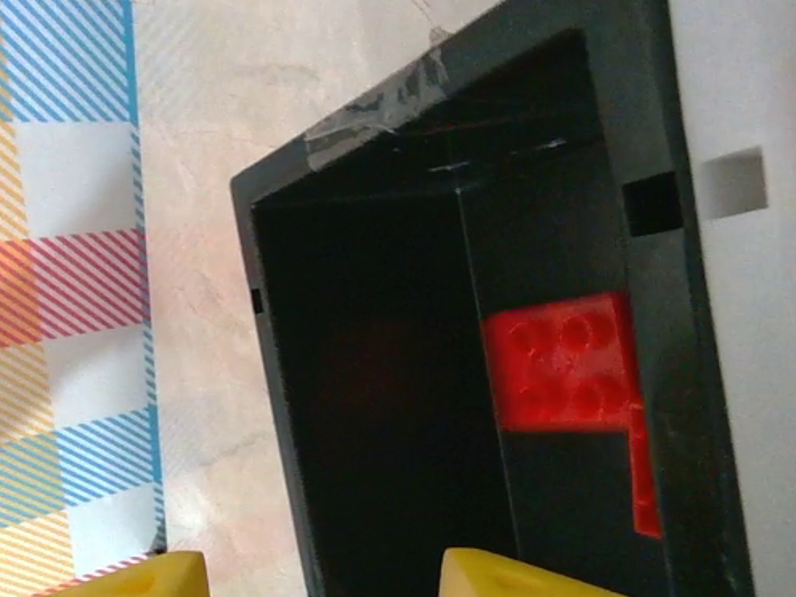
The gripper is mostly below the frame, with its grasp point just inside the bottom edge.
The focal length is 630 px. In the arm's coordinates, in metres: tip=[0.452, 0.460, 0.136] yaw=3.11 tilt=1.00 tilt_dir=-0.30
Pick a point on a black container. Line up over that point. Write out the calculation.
Black container: at (360, 374)
Spot straight below the gripper: (705, 422)
Error right in the image ≈ -0.073 m
Error up in the image ≈ 0.004 m
Image right, in the arm's axes = (cos(yaw), sin(yaw)) = (cos(3.11), sin(3.11)) = (-1.000, 0.032)
Image up, in the arm's axes = (-sin(yaw), cos(yaw)) = (-0.032, -1.000)
Move = error right × image right + error up × image up = -0.073 × (-1.000, 0.032) + 0.004 × (-0.032, -1.000) = (0.073, -0.006) m
Goal = tip + move = (0.452, 0.460) + (0.073, -0.006) = (0.525, 0.454) m
Length of the move = √(0.073² + (-0.006)²) = 0.073 m
Lined up to begin with (within 0.02 m)? 0.073 ≥ 0.02, so no
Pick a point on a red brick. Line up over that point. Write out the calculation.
Red brick: at (560, 366)
Spot straight below the gripper: (705, 422)
Error right in the image ≈ -0.026 m
Error up in the image ≈ 0.012 m
Image right, in the arm's axes = (cos(yaw), sin(yaw)) = (cos(3.11), sin(3.11)) = (-1.000, 0.032)
Image up, in the arm's axes = (-sin(yaw), cos(yaw)) = (-0.032, -1.000)
Move = error right × image right + error up × image up = -0.026 × (-1.000, 0.032) + 0.012 × (-0.032, -1.000) = (0.026, -0.013) m
Goal = tip + move = (0.452, 0.460) + (0.026, -0.013) = (0.478, 0.447) m
Length of the move = √(0.026² + (-0.013)²) = 0.029 m
Lined up to begin with (within 0.02 m)? 0.029 ≥ 0.02, so no
